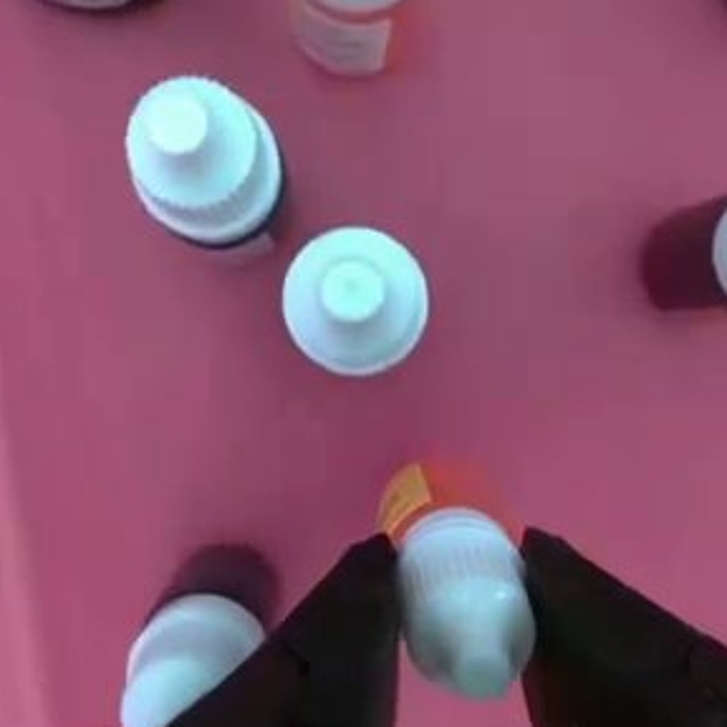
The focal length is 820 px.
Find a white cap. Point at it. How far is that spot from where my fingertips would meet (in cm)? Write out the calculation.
Where the fingertips would meet: at (448, 559), depth ≈ 11.0 cm
White cap: at (357, 286), depth ≈ 8.5 cm
Forward = object depth - fingertip depth = 8.5 - 11.0 = -2.5 cm
Right of the fingertips ≈ -1.2 cm
Down from the fingertips ≈ -3.3 cm
Straight-line distance = √(forward² + right² + down²) = √((-2.5)² + (-1.2)² + (-3.3)²) = 4.3 cm
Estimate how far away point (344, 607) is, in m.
0.083
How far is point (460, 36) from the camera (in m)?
0.131
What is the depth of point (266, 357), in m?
0.134
